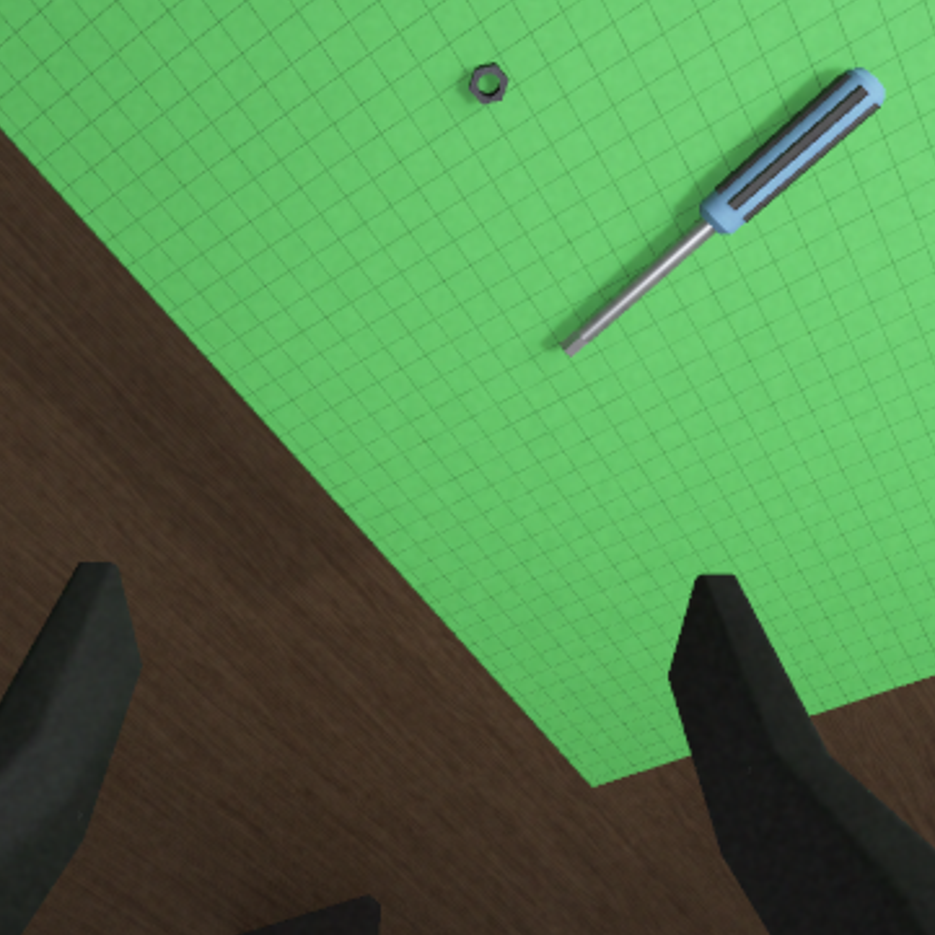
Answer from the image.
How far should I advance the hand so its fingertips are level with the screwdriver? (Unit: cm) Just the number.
22.3
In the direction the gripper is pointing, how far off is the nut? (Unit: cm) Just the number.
23.8
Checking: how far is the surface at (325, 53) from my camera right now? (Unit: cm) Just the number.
31.0
